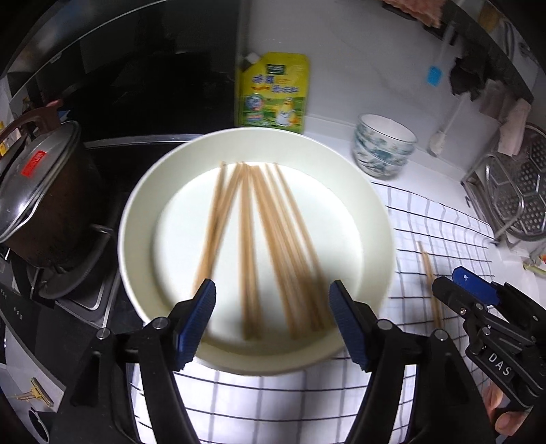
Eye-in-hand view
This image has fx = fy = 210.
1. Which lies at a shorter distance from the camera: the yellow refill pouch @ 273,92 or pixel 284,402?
pixel 284,402
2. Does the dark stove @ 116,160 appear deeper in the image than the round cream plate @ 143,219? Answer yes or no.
yes
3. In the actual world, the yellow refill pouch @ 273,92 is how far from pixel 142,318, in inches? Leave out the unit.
15.8
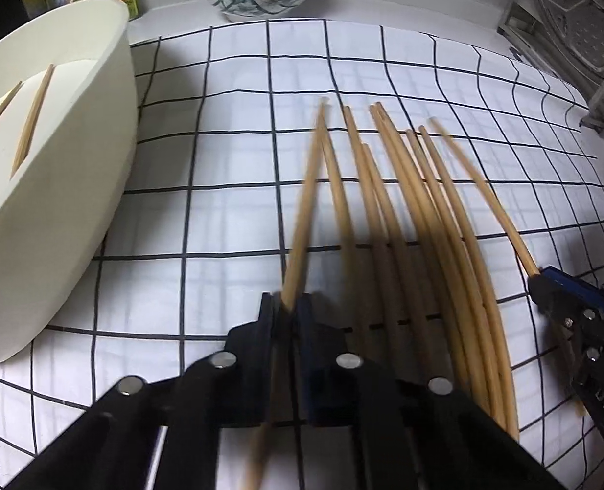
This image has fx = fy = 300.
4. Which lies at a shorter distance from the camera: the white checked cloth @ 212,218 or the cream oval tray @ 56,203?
cream oval tray
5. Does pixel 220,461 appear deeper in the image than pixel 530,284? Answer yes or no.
no
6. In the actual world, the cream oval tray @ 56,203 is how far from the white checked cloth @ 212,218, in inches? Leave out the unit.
3.1
